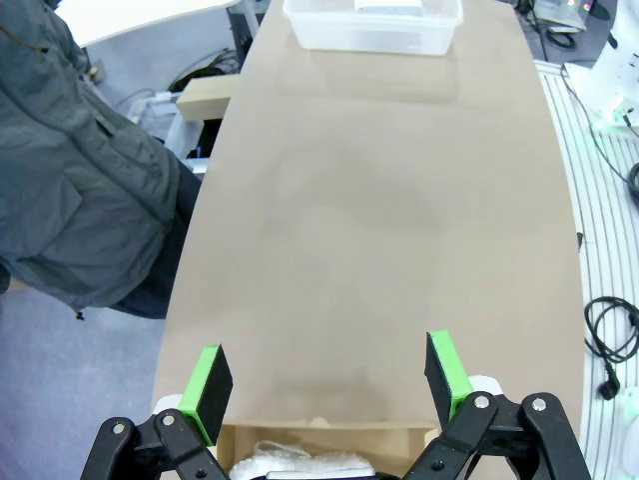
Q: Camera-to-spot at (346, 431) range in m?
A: 0.404m
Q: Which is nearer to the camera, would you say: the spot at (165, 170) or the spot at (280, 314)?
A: The spot at (280, 314)
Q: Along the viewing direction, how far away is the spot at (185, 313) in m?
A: 0.486m
